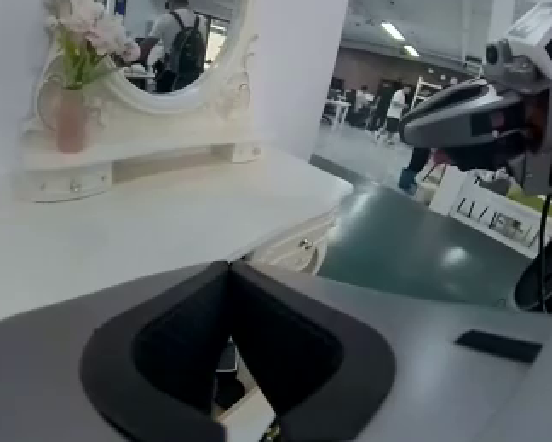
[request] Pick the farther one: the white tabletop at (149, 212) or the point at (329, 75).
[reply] The point at (329, 75).
